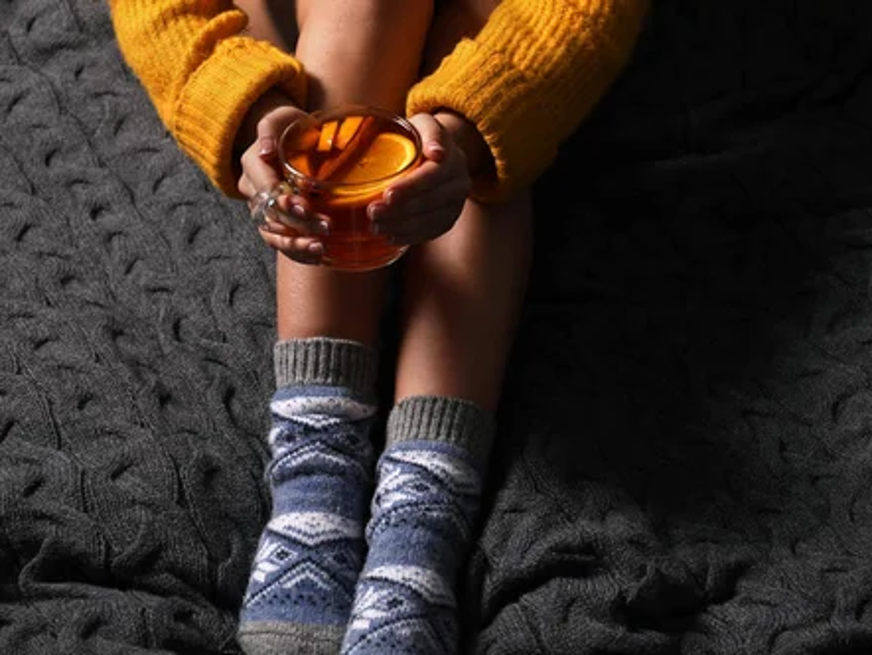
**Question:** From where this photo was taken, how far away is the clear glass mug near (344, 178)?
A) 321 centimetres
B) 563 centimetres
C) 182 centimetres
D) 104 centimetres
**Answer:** C) 182 centimetres

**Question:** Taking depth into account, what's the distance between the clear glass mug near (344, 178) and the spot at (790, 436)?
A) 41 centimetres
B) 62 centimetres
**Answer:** A) 41 centimetres

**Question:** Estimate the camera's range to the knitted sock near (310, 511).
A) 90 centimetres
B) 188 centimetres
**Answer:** B) 188 centimetres

